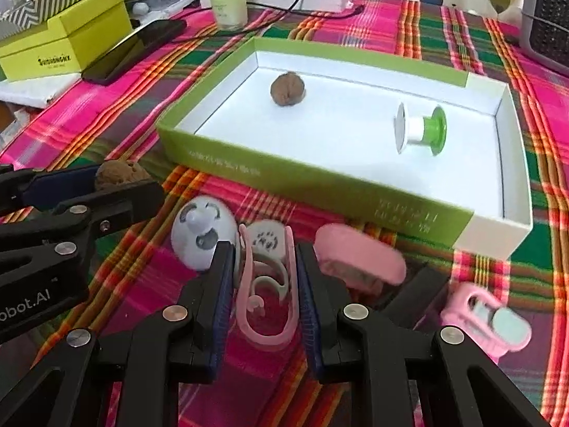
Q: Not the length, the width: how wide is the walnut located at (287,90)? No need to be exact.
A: 1 in
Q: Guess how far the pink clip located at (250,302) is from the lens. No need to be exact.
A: 4 in
